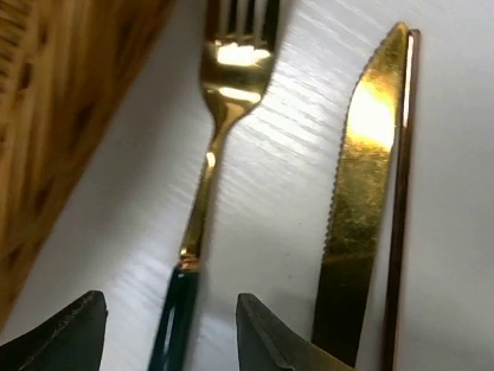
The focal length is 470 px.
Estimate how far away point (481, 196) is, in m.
0.135
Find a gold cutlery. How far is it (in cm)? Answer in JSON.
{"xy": [238, 51], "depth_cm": 14.9}
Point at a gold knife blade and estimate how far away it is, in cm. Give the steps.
Location: (372, 125)
Edges: (334, 186), (384, 195)
Span in pixels = √((384 − 334)² + (195 − 186)²) = 51 px
Actual span ≈ 1.5 cm
Depth = focal length × actual span / span in pixels = 470 × 1.5 / 51 = 13.8 cm
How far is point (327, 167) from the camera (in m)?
0.148
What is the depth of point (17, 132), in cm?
11.3
